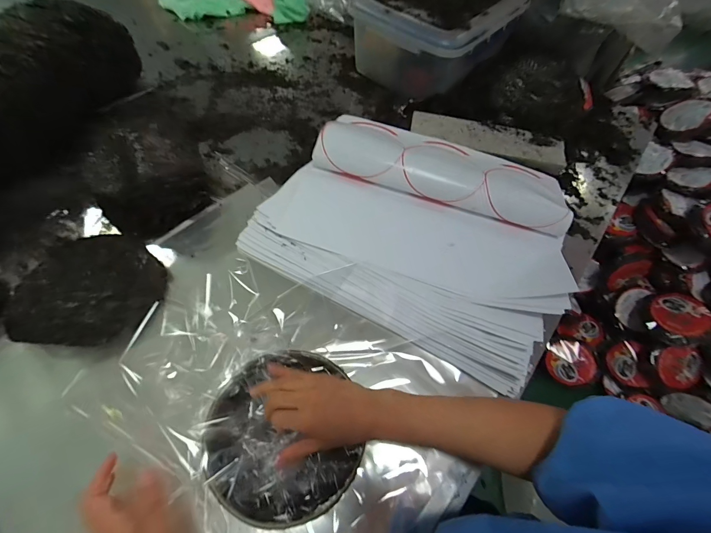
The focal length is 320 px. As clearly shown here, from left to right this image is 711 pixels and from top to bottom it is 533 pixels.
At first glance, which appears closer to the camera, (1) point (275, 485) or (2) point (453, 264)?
(1) point (275, 485)

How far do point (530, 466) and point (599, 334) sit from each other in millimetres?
1162

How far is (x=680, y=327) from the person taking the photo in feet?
3.989

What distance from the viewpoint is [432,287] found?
51.5cm

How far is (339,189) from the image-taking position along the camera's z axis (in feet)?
1.923

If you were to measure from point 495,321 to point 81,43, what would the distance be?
0.892 metres

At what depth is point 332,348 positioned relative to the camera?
18.43 inches

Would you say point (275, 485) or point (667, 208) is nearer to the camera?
point (275, 485)

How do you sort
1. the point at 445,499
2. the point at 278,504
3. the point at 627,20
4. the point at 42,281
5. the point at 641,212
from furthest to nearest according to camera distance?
the point at 641,212 > the point at 627,20 > the point at 42,281 > the point at 445,499 > the point at 278,504

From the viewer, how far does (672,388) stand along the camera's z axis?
1167 millimetres

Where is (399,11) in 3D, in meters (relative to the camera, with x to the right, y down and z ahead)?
(0.097, -0.568, 0.714)

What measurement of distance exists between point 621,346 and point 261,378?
137.5 cm

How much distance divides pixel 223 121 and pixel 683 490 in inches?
33.98

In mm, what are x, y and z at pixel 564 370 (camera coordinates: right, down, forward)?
(735, 365, 1131)

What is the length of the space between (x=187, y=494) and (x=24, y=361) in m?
0.300

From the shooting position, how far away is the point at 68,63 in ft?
1.948

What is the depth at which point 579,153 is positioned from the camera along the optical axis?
2.754 ft

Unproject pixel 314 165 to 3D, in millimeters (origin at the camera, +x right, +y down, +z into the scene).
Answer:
(-78, -193, 616)

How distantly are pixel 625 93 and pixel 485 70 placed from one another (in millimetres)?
1440

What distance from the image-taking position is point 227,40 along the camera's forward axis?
0.883 m

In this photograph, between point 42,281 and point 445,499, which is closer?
point 445,499

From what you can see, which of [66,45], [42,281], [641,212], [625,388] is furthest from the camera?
[641,212]

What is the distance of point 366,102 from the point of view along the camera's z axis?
2.579 feet
